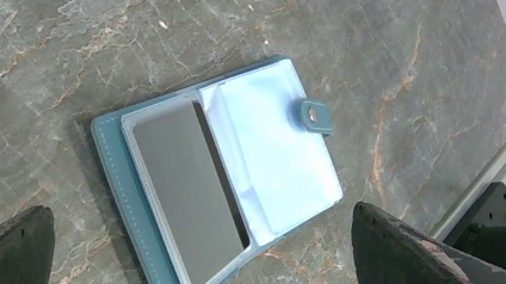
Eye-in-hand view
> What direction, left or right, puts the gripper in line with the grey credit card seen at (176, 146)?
left
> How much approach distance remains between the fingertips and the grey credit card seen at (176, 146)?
3.5 inches
